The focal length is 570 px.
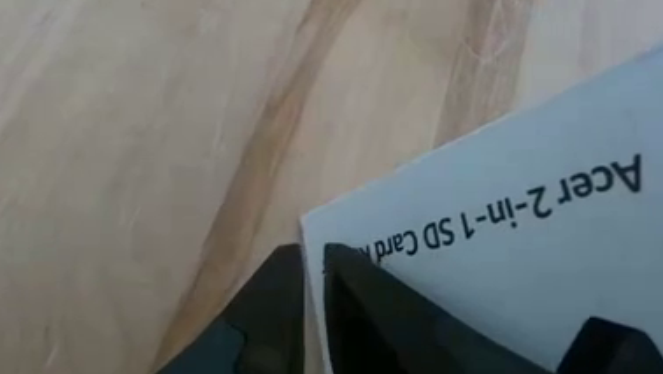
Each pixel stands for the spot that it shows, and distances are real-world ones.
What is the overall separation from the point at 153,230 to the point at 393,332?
5.5cm

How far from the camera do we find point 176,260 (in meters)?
0.108

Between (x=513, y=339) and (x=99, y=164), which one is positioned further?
(x=99, y=164)

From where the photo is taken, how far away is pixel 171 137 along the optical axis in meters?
0.113

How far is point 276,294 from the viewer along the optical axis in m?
0.082

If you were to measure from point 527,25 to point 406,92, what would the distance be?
53 mm

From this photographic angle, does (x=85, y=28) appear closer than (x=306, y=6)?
Yes

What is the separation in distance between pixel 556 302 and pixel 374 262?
31mm

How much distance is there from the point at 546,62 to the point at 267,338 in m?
0.137

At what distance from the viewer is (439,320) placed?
2.99 inches

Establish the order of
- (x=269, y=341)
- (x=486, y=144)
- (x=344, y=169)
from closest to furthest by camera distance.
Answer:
(x=269, y=341) → (x=486, y=144) → (x=344, y=169)

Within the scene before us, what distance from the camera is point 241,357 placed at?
0.064 m

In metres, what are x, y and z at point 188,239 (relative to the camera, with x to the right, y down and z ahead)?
(-0.028, 0.010, 0.110)

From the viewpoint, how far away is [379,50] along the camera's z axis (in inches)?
5.70

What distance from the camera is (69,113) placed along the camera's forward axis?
104 mm

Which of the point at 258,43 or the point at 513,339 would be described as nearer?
the point at 513,339

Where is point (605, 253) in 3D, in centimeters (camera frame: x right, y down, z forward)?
(3.5, 0.8, 7.7)

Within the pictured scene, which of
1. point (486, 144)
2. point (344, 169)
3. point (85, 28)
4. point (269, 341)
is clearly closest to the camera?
point (269, 341)

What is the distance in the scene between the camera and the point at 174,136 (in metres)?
0.114

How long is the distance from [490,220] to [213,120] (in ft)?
0.198

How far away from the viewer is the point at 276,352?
66 millimetres

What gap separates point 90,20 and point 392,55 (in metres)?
0.074

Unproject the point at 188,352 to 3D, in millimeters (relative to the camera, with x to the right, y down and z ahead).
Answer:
(-17, 19, 65)
